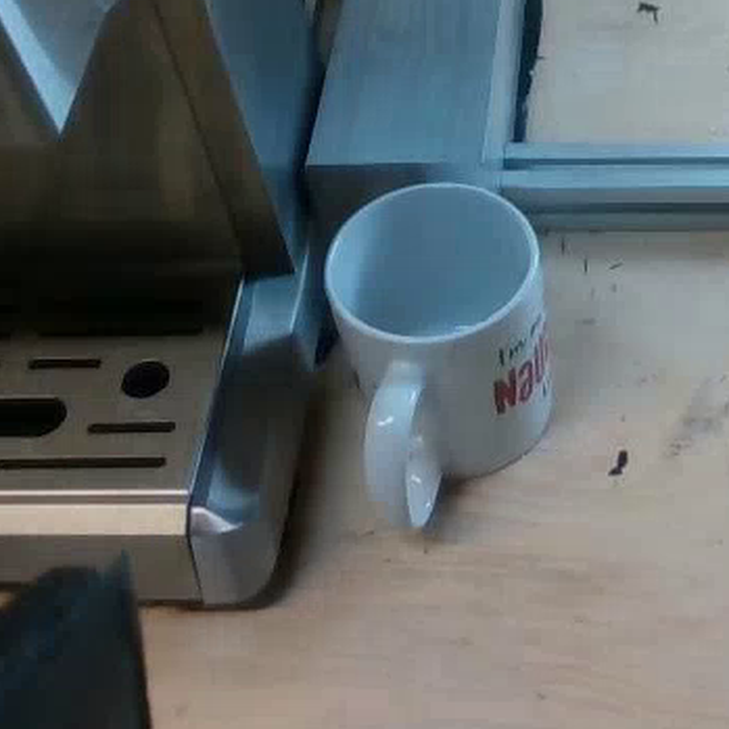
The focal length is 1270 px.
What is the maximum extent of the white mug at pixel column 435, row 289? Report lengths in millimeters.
~120 mm
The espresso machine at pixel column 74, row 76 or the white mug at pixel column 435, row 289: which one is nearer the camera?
the espresso machine
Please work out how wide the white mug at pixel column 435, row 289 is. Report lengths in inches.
~2.9 in
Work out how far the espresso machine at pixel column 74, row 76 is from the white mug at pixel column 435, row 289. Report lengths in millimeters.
~210 mm
